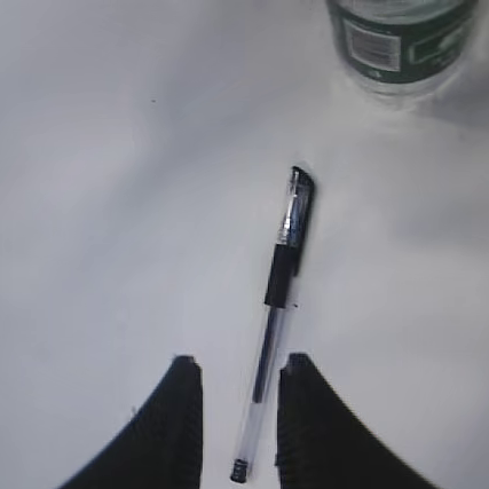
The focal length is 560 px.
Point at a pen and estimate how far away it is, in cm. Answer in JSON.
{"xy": [292, 234], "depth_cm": 27.3}
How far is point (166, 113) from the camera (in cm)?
30.6
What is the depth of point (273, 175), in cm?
28.5
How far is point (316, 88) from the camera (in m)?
0.284
